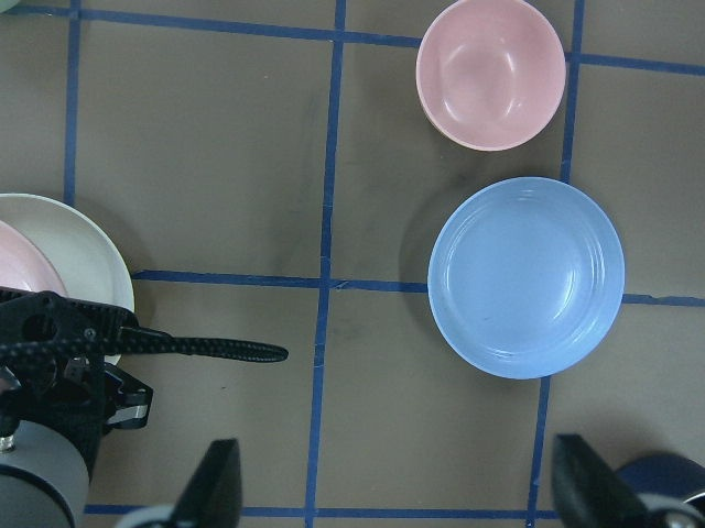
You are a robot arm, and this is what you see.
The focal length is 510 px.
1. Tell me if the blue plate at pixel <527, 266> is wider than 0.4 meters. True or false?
False.
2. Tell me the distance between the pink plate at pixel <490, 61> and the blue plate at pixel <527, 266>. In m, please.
0.207 meters.
